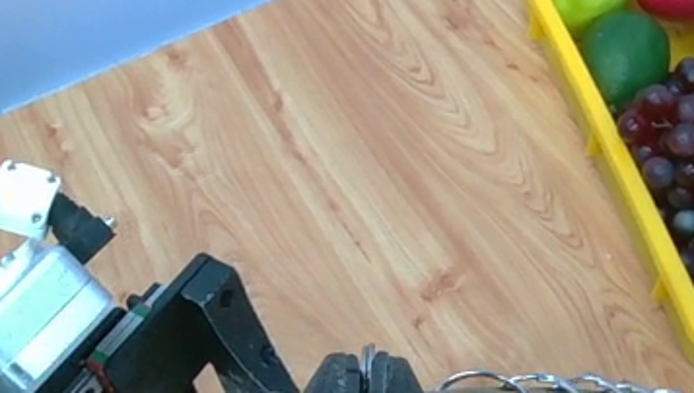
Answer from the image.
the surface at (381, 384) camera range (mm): 122
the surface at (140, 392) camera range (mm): 305
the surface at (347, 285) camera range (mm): 578
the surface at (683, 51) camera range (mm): 659
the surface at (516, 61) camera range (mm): 687
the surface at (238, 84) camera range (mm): 699
